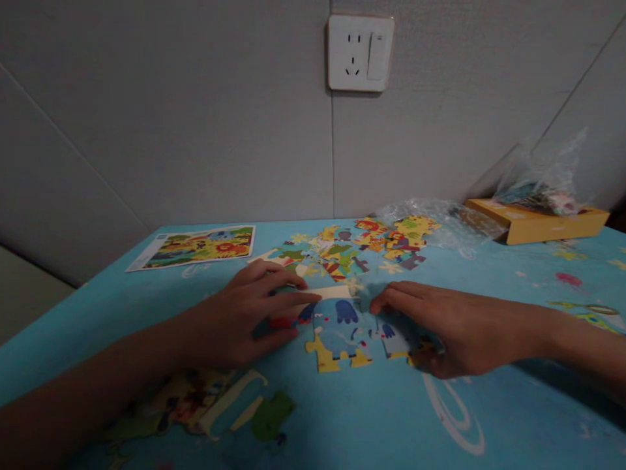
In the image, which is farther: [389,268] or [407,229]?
[407,229]

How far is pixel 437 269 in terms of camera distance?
29.3cm

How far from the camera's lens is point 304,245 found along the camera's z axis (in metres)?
0.383

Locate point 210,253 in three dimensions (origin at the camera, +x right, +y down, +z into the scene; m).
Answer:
(-0.173, 0.041, 0.377)

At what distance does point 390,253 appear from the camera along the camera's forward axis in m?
0.335

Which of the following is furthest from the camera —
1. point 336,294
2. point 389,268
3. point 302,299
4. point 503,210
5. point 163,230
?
point 163,230

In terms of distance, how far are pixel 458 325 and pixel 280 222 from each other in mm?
404

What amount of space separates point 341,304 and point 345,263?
0.293ft

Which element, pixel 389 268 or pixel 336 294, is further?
pixel 389 268

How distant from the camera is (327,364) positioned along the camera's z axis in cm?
19.6

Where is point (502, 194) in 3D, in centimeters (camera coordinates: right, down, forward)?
(39.4, -11.1, 36.4)

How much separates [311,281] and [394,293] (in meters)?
0.132

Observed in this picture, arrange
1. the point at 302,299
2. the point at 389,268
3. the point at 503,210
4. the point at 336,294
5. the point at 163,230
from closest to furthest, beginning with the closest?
the point at 302,299 < the point at 336,294 < the point at 389,268 < the point at 503,210 < the point at 163,230

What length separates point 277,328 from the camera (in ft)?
0.762

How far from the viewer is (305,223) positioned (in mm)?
466

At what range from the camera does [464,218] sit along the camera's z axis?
14.74 inches

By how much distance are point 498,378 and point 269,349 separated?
222 millimetres

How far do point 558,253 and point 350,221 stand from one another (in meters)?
0.396

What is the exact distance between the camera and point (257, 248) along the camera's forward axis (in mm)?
386

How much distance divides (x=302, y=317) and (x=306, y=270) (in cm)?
9.3

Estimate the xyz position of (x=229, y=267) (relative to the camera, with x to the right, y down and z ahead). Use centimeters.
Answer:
(-12.8, 6.9, 34.2)

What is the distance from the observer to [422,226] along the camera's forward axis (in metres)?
0.372
